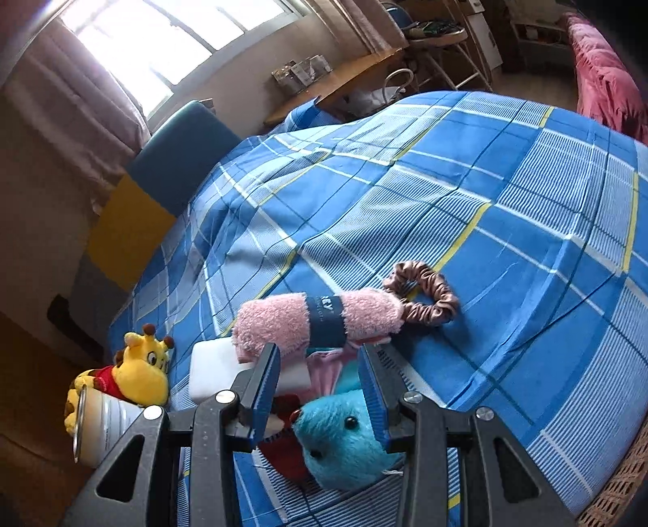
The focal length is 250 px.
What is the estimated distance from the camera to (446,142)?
0.860 feet

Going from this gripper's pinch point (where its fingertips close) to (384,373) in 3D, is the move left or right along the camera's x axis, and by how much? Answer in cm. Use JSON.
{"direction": "right", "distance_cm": 2.5}

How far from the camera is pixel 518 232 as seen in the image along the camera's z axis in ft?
0.53

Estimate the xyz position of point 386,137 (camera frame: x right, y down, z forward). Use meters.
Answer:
(0.112, -0.241, 0.349)

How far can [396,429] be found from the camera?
6.6 centimetres

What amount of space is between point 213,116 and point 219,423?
98.5 centimetres

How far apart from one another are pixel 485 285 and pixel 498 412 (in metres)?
0.10

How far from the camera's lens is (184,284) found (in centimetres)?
54.8

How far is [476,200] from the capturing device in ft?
0.66

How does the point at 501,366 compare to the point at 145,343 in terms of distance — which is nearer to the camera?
the point at 501,366

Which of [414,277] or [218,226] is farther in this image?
[218,226]

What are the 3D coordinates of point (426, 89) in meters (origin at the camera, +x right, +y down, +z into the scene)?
(0.674, -1.211, 1.093)

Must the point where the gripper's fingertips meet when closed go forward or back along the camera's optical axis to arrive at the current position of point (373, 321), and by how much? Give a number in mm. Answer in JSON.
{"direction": "forward", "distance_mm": 46}

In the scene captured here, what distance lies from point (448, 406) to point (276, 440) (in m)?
0.14

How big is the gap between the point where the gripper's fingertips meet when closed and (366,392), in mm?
40

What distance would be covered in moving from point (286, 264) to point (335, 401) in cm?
21.8

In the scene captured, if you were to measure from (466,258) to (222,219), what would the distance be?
448mm

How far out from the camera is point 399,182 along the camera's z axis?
275 mm

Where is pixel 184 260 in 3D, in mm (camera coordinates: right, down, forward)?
(-339, -58, 567)

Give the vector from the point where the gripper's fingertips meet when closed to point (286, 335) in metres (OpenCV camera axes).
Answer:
(-0.022, -0.002, 0.031)

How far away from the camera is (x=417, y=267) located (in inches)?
7.54

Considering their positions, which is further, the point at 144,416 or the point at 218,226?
the point at 218,226

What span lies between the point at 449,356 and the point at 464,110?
14.51 inches

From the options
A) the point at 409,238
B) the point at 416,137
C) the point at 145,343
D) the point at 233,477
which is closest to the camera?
the point at 233,477

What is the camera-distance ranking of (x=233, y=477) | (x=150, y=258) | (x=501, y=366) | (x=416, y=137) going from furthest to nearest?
(x=150, y=258) > (x=416, y=137) > (x=501, y=366) > (x=233, y=477)

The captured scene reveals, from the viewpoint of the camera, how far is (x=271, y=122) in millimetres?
878

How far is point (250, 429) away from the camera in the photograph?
69mm
